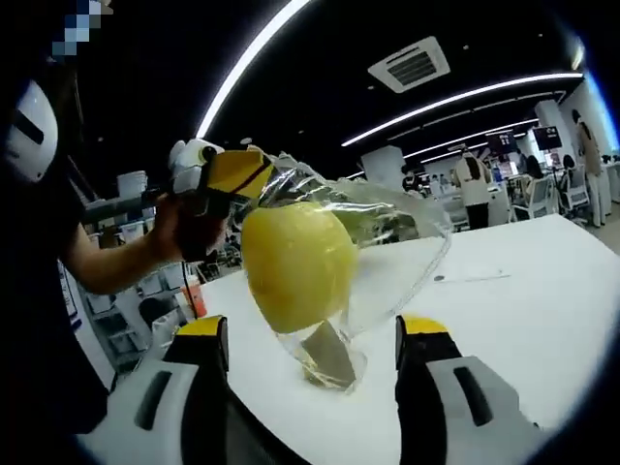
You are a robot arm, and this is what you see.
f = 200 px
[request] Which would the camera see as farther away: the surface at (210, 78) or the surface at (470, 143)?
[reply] The surface at (470, 143)
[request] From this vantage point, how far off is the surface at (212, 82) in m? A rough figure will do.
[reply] 1.7 m
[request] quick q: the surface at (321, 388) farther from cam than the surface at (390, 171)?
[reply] Nope
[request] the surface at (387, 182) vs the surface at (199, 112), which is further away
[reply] The surface at (387, 182)
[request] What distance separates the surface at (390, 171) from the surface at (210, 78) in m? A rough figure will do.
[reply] 5.4 m
